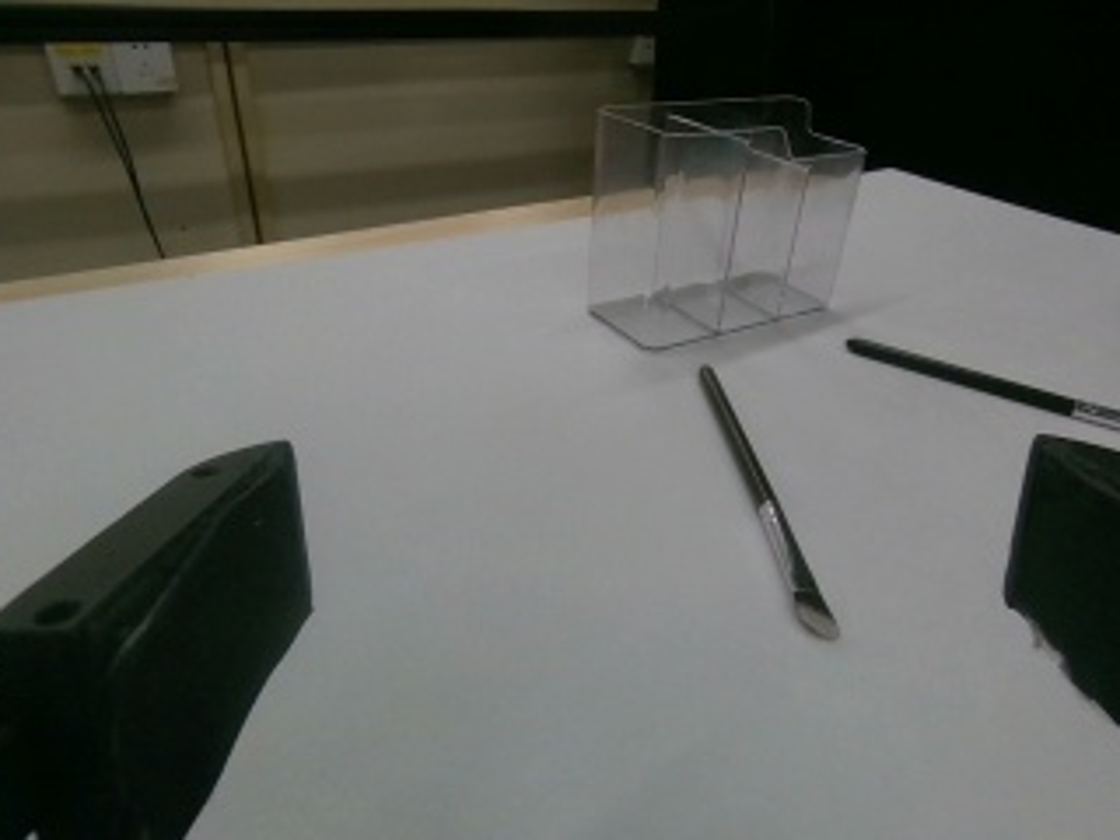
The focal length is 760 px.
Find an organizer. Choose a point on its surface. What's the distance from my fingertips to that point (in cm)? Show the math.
Where the fingertips would meet: at (646, 470), depth ≈ 11.4 cm
Organizer: at (722, 204), depth ≈ 33.8 cm
Forward = object depth − fingertip depth = 33.8 − 11.4 = 22.4 cm
Right of the fingertips ≈ 5.3 cm
Down from the fingertips ≈ -10.3 cm
Total distance = √(forward² + right² + down²) = √(22.4² + 5.3² + (-10.3)²) = 25.2 cm
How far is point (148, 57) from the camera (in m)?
1.194
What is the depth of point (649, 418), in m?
0.313
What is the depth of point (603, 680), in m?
0.201
